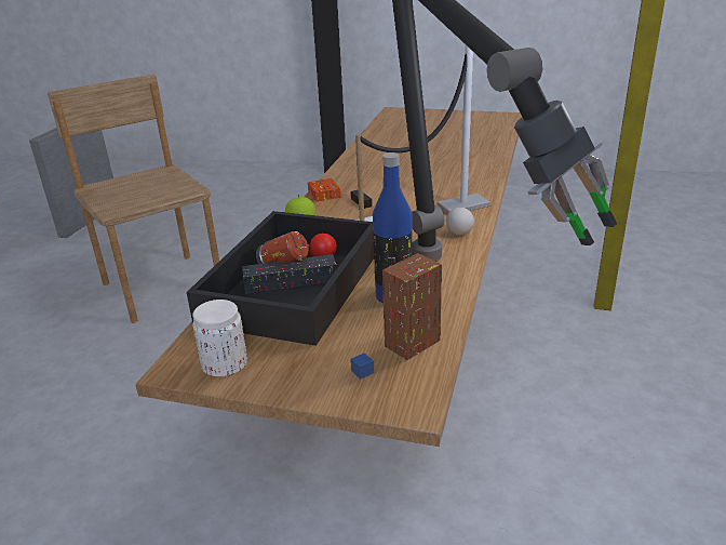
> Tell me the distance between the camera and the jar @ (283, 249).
1.38 m
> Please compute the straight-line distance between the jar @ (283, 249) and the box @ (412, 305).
0.38 m
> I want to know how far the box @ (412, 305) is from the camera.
1.12 m
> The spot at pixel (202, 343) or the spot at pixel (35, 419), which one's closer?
the spot at pixel (202, 343)
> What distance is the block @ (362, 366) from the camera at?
1.11 m
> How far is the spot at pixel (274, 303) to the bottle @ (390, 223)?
0.26 m
